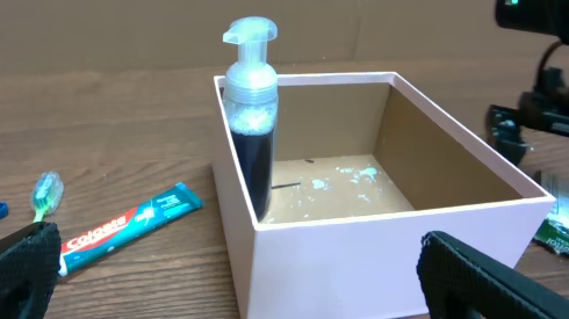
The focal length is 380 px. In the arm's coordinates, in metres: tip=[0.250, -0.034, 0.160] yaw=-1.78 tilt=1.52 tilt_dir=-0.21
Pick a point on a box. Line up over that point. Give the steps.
Box: pixel (323, 265)
Where the gripper would land: below the image
Gap right in the image: about 0.055 m
Gap up in the image: about 0.077 m
Image right, in the arm's axes = (cos(yaw), sin(yaw)) = (cos(-1.78), sin(-1.78)) = (-0.208, -0.978)
Image up, in the arm's axes = (-sin(yaw), cos(yaw)) = (0.978, -0.208)
Move = gap right * image right + gap up * image up = 0.055 * (-0.208, -0.978) + 0.077 * (0.978, -0.208) = (0.064, -0.070) m
New position = tip + move = (0.250, -0.034) + (0.064, -0.070) = (0.314, -0.104) m
Distance to move = sqrt(0.064^2 + (-0.070)^2) = 0.095 m
Lined up before the move (within 0.02 m)? 0.095 >= 0.02, so no
